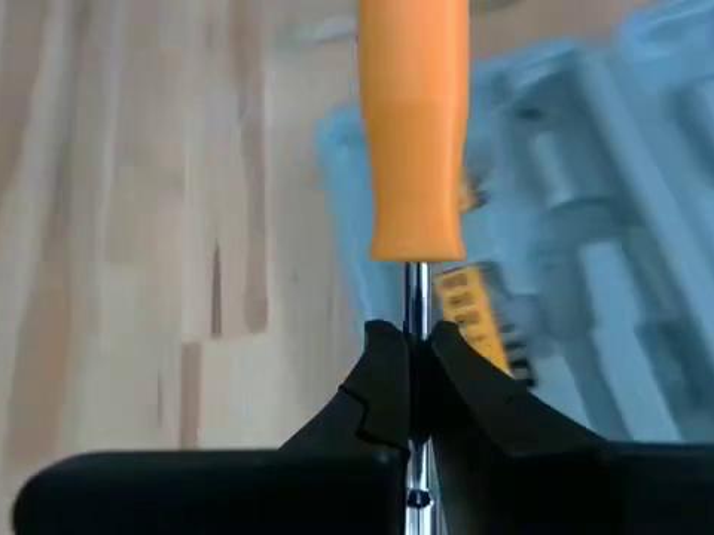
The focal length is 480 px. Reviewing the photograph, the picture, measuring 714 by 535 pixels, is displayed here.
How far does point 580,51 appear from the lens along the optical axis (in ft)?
0.636

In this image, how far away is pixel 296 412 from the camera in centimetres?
20.3

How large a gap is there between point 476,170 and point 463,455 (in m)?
0.158

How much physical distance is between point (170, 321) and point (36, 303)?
79mm

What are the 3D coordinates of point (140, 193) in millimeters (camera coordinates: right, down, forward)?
(-113, -39, 256)

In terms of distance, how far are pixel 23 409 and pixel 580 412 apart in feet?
0.811

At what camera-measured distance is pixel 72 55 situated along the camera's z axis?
0.980 feet

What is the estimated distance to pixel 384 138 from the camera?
0.298 feet

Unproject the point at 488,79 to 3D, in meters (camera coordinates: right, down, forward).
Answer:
(0.057, -0.081, 0.206)

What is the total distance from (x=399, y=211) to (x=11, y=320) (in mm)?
246

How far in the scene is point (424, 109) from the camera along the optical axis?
0.088m

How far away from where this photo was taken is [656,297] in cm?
16.9

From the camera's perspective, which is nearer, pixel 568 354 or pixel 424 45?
pixel 424 45

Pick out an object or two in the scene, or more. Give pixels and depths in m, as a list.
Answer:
- orange-handled screwdriver (412,127): 0.089 m

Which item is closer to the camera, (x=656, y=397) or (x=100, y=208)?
(x=656, y=397)

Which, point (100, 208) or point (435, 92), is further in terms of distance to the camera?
point (100, 208)

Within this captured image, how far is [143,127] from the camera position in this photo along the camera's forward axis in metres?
0.269

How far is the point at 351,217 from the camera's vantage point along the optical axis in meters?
0.211
